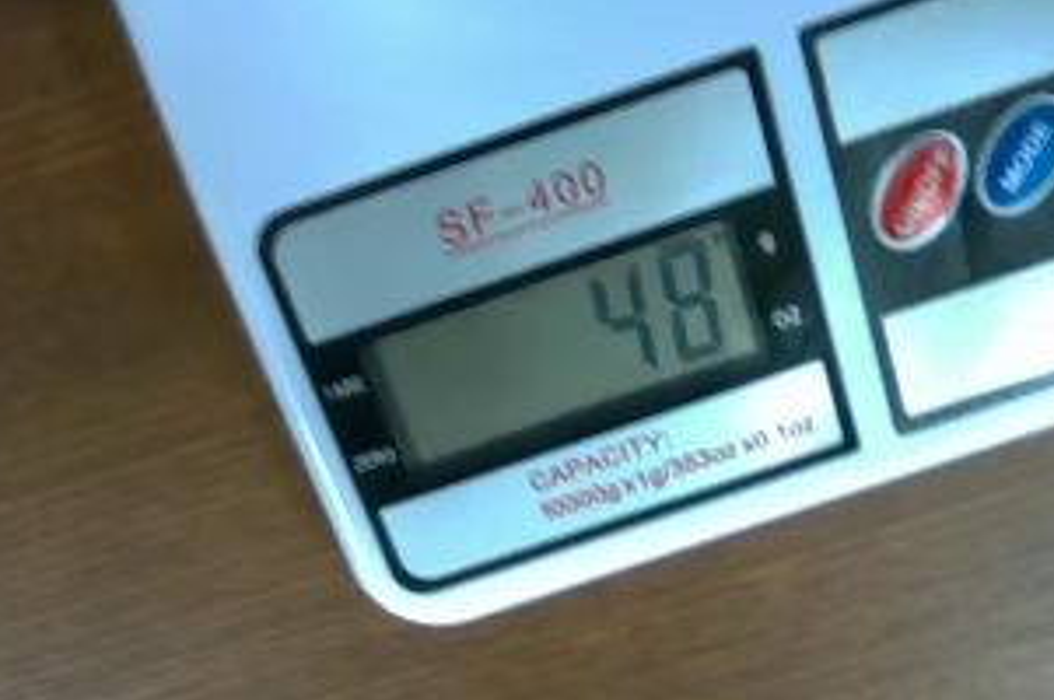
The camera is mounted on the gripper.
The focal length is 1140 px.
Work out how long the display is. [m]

roughly 0.051 m

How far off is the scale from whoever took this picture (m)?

roughly 0.149 m

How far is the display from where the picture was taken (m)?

roughly 0.154 m

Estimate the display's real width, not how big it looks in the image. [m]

roughly 0.018 m

